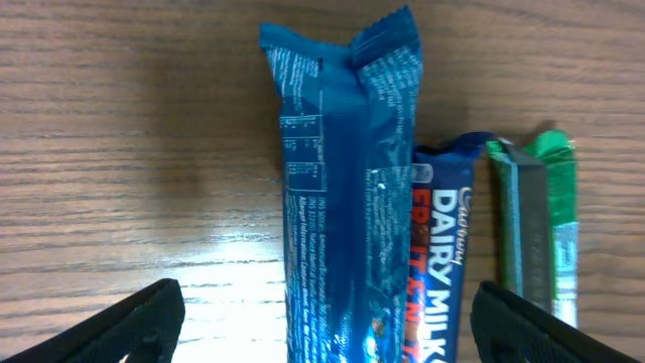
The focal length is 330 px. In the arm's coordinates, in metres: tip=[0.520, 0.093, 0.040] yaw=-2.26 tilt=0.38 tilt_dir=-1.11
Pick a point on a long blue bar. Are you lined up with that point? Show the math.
Long blue bar: pixel (343, 202)
Spot straight below the gripper: (318, 288)
Error right in the picture ~ 0.006 m
Error up in the picture ~ 0.027 m
Picture right, in the arm's axes = (cos(yaw), sin(yaw)) = (cos(-2.26), sin(-2.26)) = (-0.636, -0.772)
Picture up, in the arm's axes = (-sin(yaw), cos(yaw)) = (0.772, -0.636)
Move = error right * picture right + error up * picture up = 0.006 * (-0.636, -0.772) + 0.027 * (0.772, -0.636) = (0.017, -0.022) m
Goal = tip + move = (0.520, 0.093) + (0.017, -0.022) = (0.537, 0.071) m
Length of the move = sqrt(0.017**2 + (-0.022)**2) = 0.028 m
Lined up (within 0.02 m)? 0.028 >= 0.02, so no
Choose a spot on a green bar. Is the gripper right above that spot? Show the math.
Green bar: pixel (539, 232)
Spot straight below the gripper: (318, 288)
Error right in the picture ~ 0.097 m
Error up in the picture ~ 0.009 m
Picture right, in the arm's axes = (cos(yaw), sin(yaw)) = (cos(-2.26), sin(-2.26)) = (-0.636, -0.772)
Picture up, in the arm's axes = (-sin(yaw), cos(yaw)) = (0.772, -0.636)
Move = error right * picture right + error up * picture up = 0.097 * (-0.636, -0.772) + 0.009 * (0.772, -0.636) = (-0.055, -0.081) m
Goal = tip + move = (0.520, 0.093) + (-0.055, -0.081) = (0.465, 0.012) m
Length of the move = sqrt((-0.055)**2 + (-0.081)**2) = 0.098 m
Lined up (within 0.02 m)? 0.098 >= 0.02, so no
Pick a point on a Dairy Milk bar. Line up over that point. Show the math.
Dairy Milk bar: pixel (438, 272)
Spot straight below the gripper: (318, 288)
Error right in the picture ~ 0.051 m
Error up in the picture ~ -0.006 m (measured parallel to the ground, though from here the point appears above the landing spot)
Picture right, in the arm's axes = (cos(yaw), sin(yaw)) = (cos(-2.26), sin(-2.26)) = (-0.636, -0.772)
Picture up, in the arm's axes = (-sin(yaw), cos(yaw)) = (0.772, -0.636)
Move = error right * picture right + error up * picture up = 0.051 * (-0.636, -0.772) + (-0.006) * (0.772, -0.636) = (-0.037, -0.036) m
Goal = tip + move = (0.520, 0.093) + (-0.037, -0.036) = (0.483, 0.057) m
Length of the move = sqrt((-0.037)**2 + (-0.036)**2) = 0.052 m
Lined up before the move (within 0.02 m)? 0.052 >= 0.02, so no
